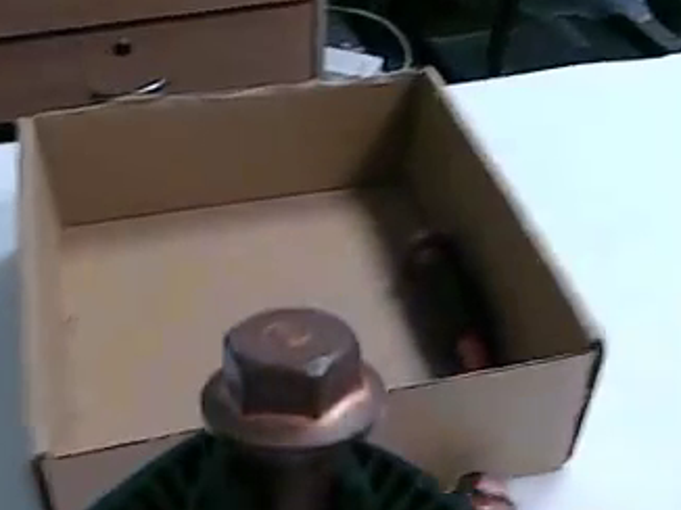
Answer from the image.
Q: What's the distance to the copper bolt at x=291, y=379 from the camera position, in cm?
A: 11.5 cm
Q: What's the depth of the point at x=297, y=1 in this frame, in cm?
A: 127.1 cm
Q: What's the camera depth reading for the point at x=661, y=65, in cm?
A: 48.5 cm
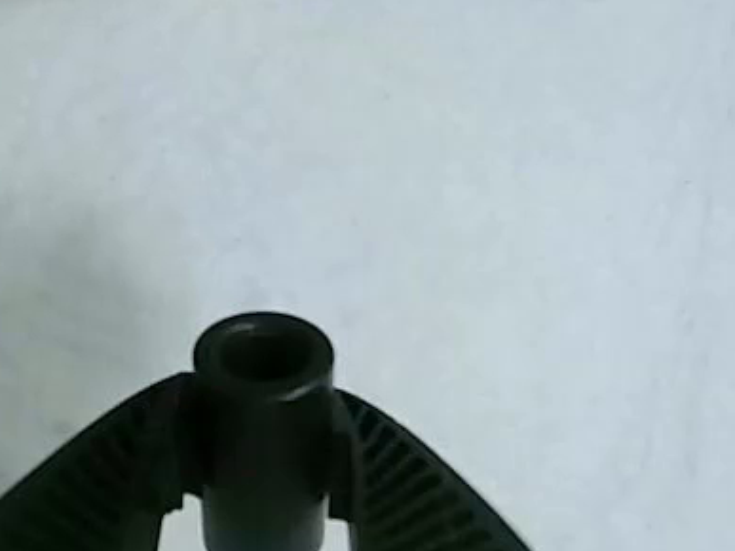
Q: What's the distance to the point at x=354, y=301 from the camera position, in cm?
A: 19.7 cm
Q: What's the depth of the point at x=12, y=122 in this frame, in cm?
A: 18.5 cm
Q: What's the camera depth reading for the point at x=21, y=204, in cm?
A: 18.1 cm
